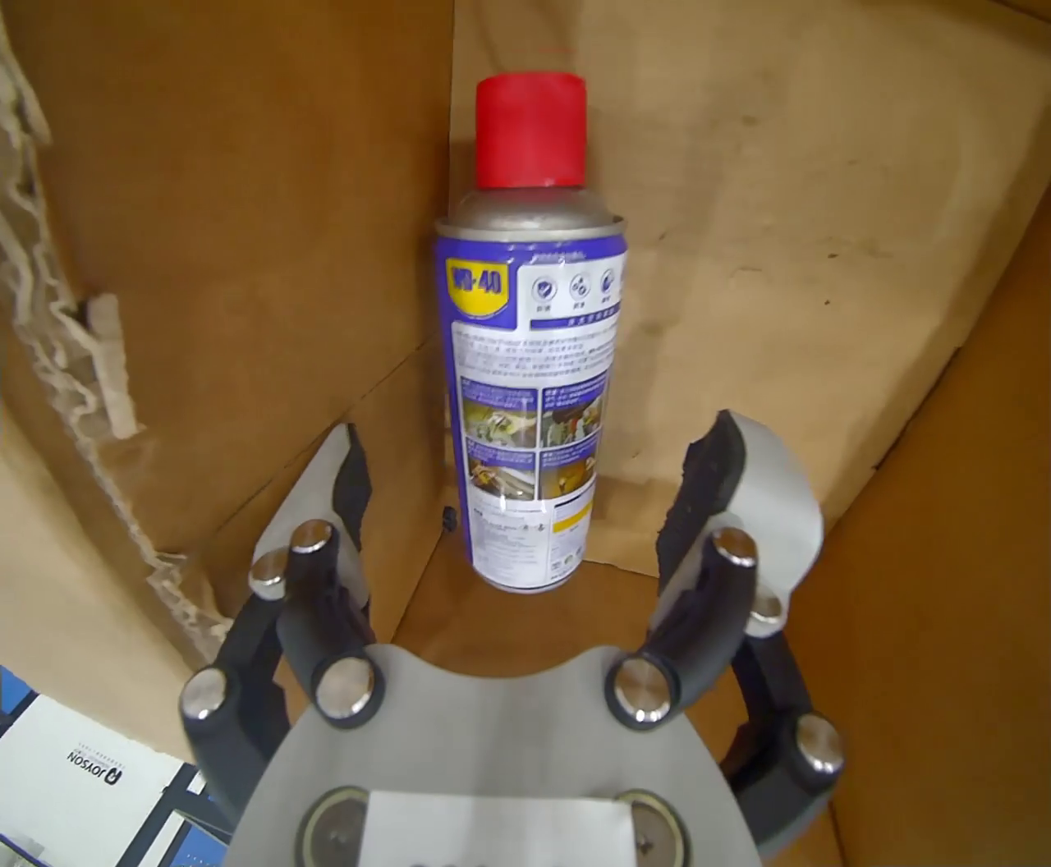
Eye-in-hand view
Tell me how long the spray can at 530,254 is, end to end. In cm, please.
From one end to the other, the spray can at 530,254 is roughly 19 cm.
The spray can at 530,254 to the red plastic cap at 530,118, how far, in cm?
The 3D distance between the spray can at 530,254 and the red plastic cap at 530,118 comes to 4 cm.
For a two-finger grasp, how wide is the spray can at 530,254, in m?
For the spray can at 530,254, the width is 0.06 m.
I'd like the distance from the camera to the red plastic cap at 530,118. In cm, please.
Seen from the camera, the red plastic cap at 530,118 lies at a depth of 11 cm.
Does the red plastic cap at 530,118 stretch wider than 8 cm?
no
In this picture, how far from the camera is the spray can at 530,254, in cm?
The spray can at 530,254 sits 11 cm from the camera.
